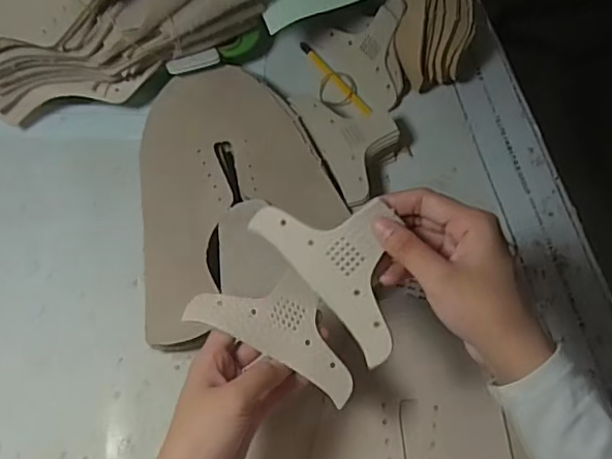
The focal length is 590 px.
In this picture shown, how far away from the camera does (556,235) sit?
559 mm

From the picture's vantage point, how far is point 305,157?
55.0 cm

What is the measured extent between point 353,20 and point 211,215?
0.28 meters

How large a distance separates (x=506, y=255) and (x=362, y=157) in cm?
23.4

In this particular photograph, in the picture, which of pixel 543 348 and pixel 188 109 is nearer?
pixel 543 348

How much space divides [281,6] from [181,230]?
0.777 ft

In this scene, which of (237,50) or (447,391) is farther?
(237,50)

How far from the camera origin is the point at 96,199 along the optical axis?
1.878 ft

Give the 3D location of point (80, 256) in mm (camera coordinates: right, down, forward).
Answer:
(-210, 25, 550)

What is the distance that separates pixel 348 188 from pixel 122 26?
244 mm

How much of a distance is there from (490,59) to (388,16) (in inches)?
4.98

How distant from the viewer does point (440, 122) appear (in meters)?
0.62

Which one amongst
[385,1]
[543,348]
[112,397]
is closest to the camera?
[543,348]

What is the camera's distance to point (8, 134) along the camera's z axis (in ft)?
1.97

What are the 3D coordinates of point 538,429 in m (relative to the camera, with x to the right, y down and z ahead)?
(0.129, 0.111, 0.329)

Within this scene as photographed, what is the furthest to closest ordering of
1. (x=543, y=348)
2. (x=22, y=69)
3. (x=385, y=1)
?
(x=385, y=1) > (x=22, y=69) > (x=543, y=348)

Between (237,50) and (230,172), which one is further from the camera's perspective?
(237,50)

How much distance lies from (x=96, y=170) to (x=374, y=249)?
33.5 centimetres

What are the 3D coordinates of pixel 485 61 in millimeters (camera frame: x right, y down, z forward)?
(194, -182, 640)

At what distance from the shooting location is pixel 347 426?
48.3 centimetres

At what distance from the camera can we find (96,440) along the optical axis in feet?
1.58

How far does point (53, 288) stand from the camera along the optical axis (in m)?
0.54

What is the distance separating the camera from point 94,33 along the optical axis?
516 mm
